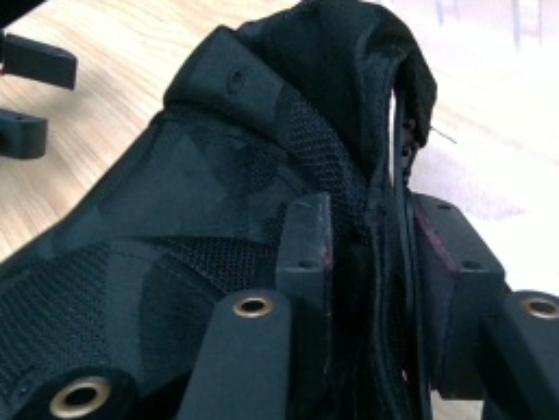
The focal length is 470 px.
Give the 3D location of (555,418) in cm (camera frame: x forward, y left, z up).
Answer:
(5.0, -3.1, -2.4)

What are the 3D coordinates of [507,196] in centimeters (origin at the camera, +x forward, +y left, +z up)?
(17.9, -9.0, 0.5)

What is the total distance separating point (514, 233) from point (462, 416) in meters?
0.07

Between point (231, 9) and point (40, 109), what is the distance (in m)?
0.15

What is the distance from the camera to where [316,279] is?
0.07 m

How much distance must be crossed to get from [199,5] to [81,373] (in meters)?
0.35

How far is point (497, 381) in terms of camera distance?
0.215 feet

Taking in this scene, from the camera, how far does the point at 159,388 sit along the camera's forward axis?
65mm

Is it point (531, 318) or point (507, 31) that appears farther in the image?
point (507, 31)

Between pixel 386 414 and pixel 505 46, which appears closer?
pixel 386 414

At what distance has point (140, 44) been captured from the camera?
354mm

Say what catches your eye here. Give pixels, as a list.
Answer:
- black cap [199, 218]

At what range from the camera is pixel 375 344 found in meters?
0.08

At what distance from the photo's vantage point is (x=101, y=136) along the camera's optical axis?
301mm

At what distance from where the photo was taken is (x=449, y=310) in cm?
7.3

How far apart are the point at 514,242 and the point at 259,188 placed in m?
0.11

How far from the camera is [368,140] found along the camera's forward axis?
99 millimetres

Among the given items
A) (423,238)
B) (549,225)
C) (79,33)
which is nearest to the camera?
(423,238)
